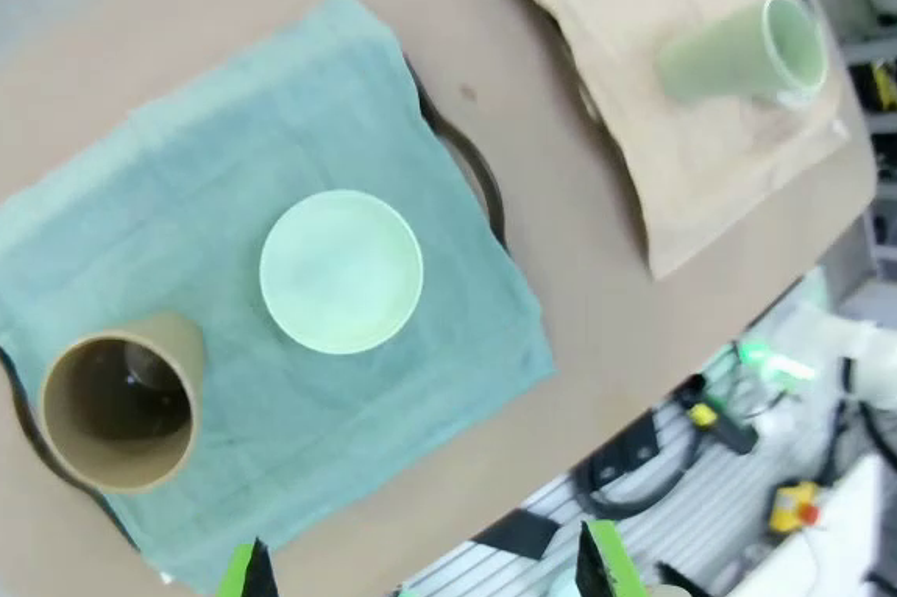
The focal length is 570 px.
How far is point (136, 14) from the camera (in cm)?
35.8
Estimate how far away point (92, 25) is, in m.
0.351
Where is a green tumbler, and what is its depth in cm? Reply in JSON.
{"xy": [765, 52], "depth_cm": 31.7}
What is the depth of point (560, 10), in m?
0.416
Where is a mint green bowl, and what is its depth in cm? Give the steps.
Position in the image: (342, 259)
Endpoints: (341, 190), (341, 354)
Span in pixels = 354 - 190 = 164 px
True span ≈ 11.5 cm
Depth = focal length · true span / span in pixels = 570 · 11.5 / 164 = 40.0 cm
